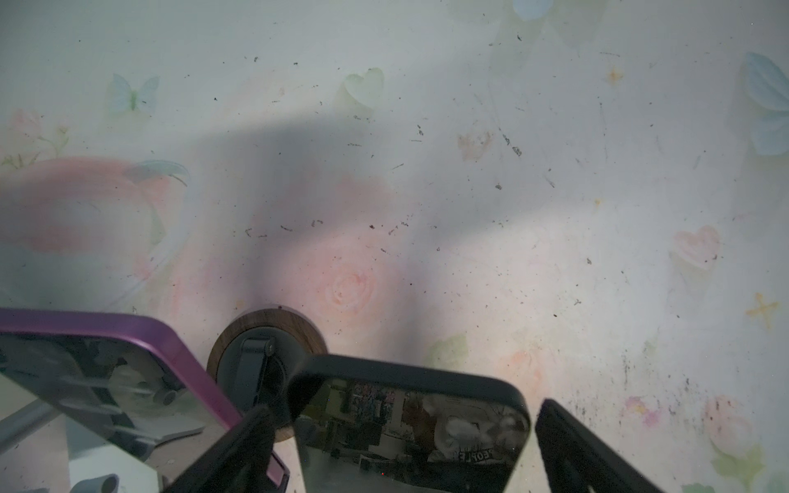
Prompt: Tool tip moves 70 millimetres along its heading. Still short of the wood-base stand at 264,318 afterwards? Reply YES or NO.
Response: YES

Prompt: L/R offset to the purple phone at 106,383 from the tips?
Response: left by 107 millimetres

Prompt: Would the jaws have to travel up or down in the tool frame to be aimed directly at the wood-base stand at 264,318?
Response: down

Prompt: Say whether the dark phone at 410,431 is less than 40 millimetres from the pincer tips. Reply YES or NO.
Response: YES

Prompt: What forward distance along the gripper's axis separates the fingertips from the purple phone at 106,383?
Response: 7 millimetres

